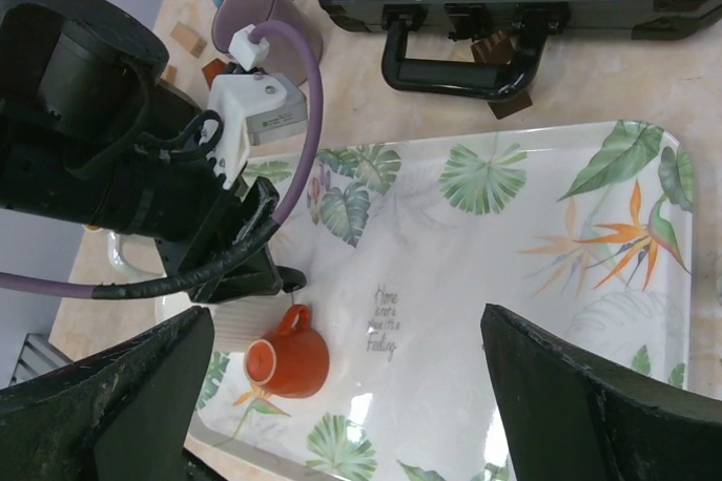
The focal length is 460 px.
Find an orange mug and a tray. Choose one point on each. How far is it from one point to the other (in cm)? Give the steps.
Orange mug: at (285, 358), depth ≈ 37.9 cm
Tray: at (530, 221), depth ≈ 34.4 cm
Offset in the image plane ≈ 22.2 cm
Depth offset = 37.9 - 34.4 = 3.5 cm
Distance = sqrt(offset in the image plane^2 + depth offset^2) = sqrt(22.2^2 + 3.5^2) = 22.5 cm
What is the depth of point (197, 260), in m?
0.30
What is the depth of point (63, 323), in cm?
68.3
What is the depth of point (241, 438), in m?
0.45
